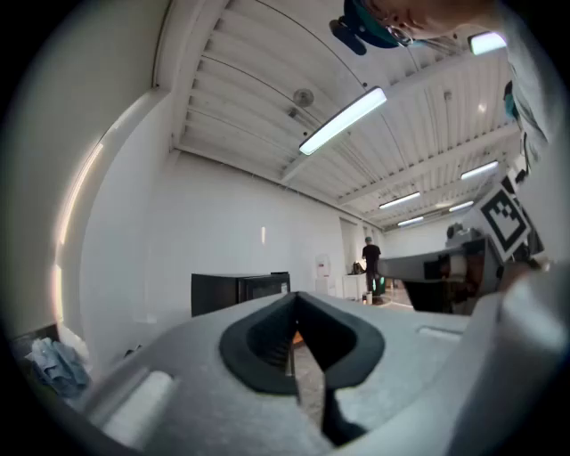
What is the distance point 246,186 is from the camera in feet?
7.067

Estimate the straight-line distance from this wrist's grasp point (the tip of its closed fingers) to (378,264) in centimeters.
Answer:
10.5

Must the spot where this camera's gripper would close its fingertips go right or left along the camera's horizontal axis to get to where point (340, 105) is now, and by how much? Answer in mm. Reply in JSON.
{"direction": "right", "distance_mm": 602}

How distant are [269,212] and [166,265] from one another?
5.545 feet

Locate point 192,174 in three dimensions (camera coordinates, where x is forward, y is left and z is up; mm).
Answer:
(1644, 1420, 764)

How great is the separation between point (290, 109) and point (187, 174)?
165.6 cm

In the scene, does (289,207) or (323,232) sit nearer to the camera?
(289,207)

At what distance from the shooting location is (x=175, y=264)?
128.7cm

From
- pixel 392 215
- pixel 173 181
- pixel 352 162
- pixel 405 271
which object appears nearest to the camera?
pixel 405 271

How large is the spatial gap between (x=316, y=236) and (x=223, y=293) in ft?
8.447

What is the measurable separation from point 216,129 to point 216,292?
205.2 centimetres

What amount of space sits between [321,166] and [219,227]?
6.687 ft

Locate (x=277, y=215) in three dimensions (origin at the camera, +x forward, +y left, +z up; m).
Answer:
(2.395, 0.227, 0.186)

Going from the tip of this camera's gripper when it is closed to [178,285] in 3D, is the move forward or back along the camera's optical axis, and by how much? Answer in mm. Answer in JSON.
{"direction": "forward", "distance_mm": 1130}

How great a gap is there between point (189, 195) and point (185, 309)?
57.59 inches

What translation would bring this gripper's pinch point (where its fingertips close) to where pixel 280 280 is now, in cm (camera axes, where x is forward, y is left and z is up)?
(55.3, 5.5, -22.9)

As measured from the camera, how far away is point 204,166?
1.777m

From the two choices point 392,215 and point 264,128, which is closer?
point 264,128

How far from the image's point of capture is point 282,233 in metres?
2.368

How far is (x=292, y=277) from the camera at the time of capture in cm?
224.8

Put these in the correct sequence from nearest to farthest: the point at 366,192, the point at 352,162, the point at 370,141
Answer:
the point at 370,141
the point at 352,162
the point at 366,192

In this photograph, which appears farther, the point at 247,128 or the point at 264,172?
the point at 264,172

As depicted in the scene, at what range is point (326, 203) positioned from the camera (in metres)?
3.480

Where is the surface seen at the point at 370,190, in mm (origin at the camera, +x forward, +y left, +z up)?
(2850, -1882, 854)

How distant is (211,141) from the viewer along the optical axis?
1.669 meters

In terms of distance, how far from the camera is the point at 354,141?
1.795m

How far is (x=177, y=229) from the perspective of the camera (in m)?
1.390
